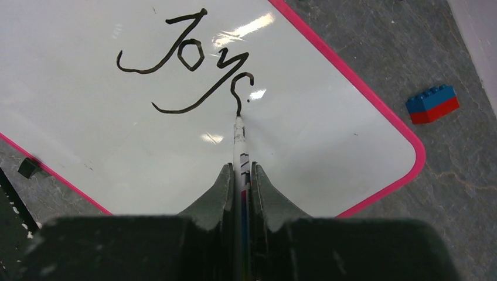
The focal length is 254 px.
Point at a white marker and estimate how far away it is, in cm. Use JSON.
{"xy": [239, 143], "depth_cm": 15.9}
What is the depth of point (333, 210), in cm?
21.1
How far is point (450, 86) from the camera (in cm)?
39.5
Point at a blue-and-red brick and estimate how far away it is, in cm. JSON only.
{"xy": [433, 104], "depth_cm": 38.9}
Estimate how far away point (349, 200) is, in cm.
20.4
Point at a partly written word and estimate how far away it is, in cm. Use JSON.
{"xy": [188, 65], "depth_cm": 18.2}
